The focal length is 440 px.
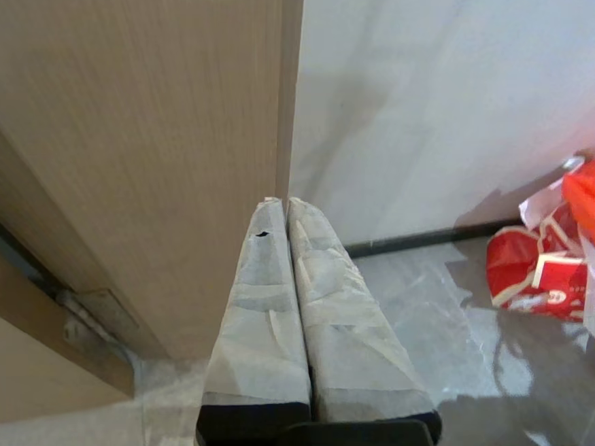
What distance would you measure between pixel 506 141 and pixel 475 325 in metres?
0.357

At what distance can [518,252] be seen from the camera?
867mm

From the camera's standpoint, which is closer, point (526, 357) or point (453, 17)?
point (453, 17)

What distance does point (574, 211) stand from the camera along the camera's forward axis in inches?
27.15

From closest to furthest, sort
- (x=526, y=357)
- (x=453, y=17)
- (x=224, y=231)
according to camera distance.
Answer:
(x=224, y=231) < (x=453, y=17) < (x=526, y=357)

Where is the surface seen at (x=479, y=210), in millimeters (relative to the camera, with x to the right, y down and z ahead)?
(339, -23, 885)

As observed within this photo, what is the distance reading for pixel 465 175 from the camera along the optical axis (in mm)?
757

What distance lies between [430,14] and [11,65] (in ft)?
1.281

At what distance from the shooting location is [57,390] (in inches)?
22.39

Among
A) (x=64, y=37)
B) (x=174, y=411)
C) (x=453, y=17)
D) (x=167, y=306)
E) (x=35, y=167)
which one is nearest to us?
(x=64, y=37)

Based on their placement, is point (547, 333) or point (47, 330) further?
point (547, 333)

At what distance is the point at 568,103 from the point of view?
65.0cm

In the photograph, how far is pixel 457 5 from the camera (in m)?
0.462

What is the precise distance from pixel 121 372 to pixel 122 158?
0.491 metres

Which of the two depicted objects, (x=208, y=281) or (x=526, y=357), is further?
(x=526, y=357)

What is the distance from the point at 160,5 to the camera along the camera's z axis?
215 millimetres

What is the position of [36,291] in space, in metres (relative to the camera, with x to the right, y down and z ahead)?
(-0.262, 0.069, 0.416)

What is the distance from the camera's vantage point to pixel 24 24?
20.5 centimetres

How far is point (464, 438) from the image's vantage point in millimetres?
760

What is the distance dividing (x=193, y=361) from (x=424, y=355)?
0.419m

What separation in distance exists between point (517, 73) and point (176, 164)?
1.489 feet

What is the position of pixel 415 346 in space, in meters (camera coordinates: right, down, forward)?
(0.212, 0.227, 0.837)

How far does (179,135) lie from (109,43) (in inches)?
3.12
